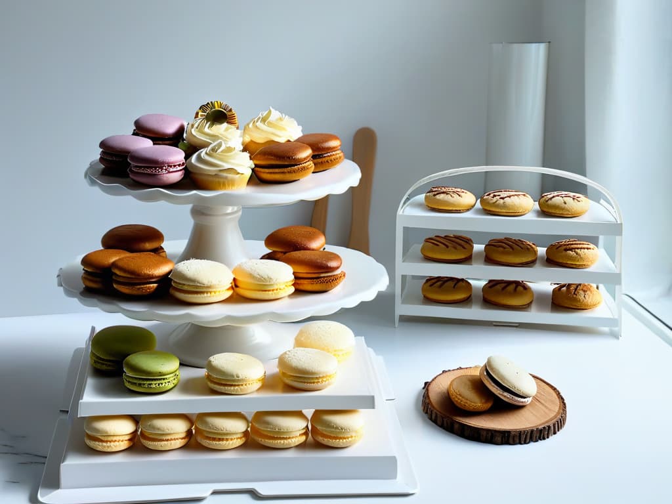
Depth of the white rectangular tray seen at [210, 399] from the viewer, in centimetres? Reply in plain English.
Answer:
The white rectangular tray seen at [210, 399] is at a depth of 90.2 cm.
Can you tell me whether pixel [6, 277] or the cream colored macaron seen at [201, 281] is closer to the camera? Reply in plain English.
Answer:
Between pixel [6, 277] and the cream colored macaron seen at [201, 281], the one closer to the camera is the cream colored macaron seen at [201, 281].
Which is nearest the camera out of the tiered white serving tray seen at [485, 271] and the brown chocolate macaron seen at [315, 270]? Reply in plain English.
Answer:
Of the tiered white serving tray seen at [485, 271] and the brown chocolate macaron seen at [315, 270], the lower depth value goes to the brown chocolate macaron.
